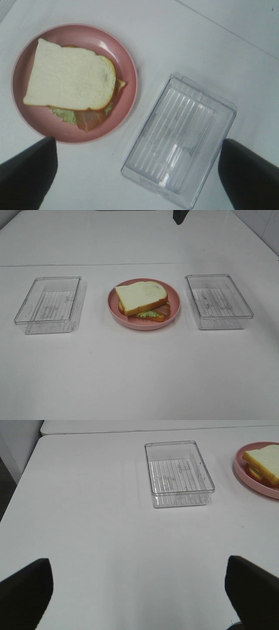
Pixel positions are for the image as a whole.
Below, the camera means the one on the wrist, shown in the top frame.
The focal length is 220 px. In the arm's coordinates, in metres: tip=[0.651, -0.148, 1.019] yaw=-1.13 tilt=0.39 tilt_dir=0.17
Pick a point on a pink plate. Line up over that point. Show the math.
Pink plate: pixel (124, 61)
Where the gripper would land: (119, 115)
Offset right in the picture ≈ 0.008 m
Offset up in the picture ≈ 0.098 m
Picture right, in the arm's axes = (cos(yaw), sin(yaw)) = (cos(-1.13), sin(-1.13)) = (0.427, -0.904)
Picture up, in the arm's axes = (-sin(yaw), cos(yaw)) = (0.904, 0.427)
Move = offset right × picture right + offset up × picture up = 0.008 × (0.427, -0.904) + 0.098 × (0.904, 0.427) = (0.092, 0.035) m
Goal = tip + move = (0.651, -0.148) + (0.092, 0.035) = (0.743, -0.113) m
Distance to move = √(0.092² + 0.035²) = 0.098 m
Lined up before moving (within 0.02 m)? 0.098 ≥ 0.02, so no
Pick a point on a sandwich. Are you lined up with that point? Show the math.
Sandwich: pixel (69, 80)
Where the gripper would land: (119, 115)
Offset right in the picture ≈ -0.078 m
Offset up in the picture ≈ 0.057 m
Picture right, in the arm's axes = (cos(yaw), sin(yaw)) = (cos(-1.13), sin(-1.13)) = (0.427, -0.904)
Picture up, in the arm's axes = (-sin(yaw), cos(yaw)) = (0.904, 0.427)
Move = offset right × picture right + offset up × picture up = -0.078 × (0.427, -0.904) + 0.057 × (0.904, 0.427) = (0.018, 0.095) m
Goal = tip + move = (0.651, -0.148) + (0.018, 0.095) = (0.669, -0.053) m
Distance to move = √(0.018² + 0.095²) = 0.097 m
Lined up (within 0.02 m)? 0.097 ≥ 0.02, so no
